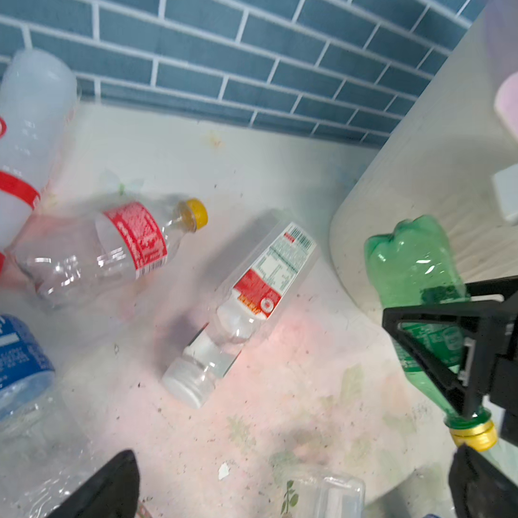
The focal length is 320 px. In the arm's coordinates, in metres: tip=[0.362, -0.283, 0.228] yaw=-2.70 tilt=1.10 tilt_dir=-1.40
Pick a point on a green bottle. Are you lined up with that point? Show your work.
Green bottle: at (412, 267)
Going straight down, the gripper lands at: (170, 474)
Offset right in the picture ≈ 0.112 m
Offset up in the picture ≈ 0.114 m
Picture right, in the arm's axes = (cos(yaw), sin(yaw)) = (cos(-2.70), sin(-2.70)) = (-0.904, -0.427)
Picture up, in the arm's axes = (-sin(yaw), cos(yaw)) = (0.427, -0.904)
Move = offset right × picture right + offset up × picture up = 0.112 × (-0.904, -0.427) + 0.114 × (0.427, -0.904) = (-0.053, -0.151) m
New position = tip + move = (0.362, -0.283) + (-0.053, -0.151) = (0.309, -0.434) m
Length of the move = √((-0.053)² + (-0.151)²) = 0.160 m
Lined up (within 0.02 m)? 0.160 ≥ 0.02, so no
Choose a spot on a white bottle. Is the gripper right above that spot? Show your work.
White bottle: at (13, 164)
Going straight down, the gripper lands at: (170, 474)
Offset right in the picture ≈ -0.172 m
Offset up in the picture ≈ 0.200 m
Picture right, in the arm's axes = (cos(yaw), sin(yaw)) = (cos(-2.70), sin(-2.70)) = (-0.904, -0.427)
Picture up, in the arm's axes = (-sin(yaw), cos(yaw)) = (0.427, -0.904)
Move = offset right × picture right + offset up × picture up = -0.172 × (-0.904, -0.427) + 0.200 × (0.427, -0.904) = (0.241, -0.107) m
New position = tip + move = (0.362, -0.283) + (0.241, -0.107) = (0.603, -0.390) m
Length of the move = √(0.241² + (-0.107)²) = 0.264 m
Lined up (within 0.02 m)? 0.264 ≥ 0.02, so no
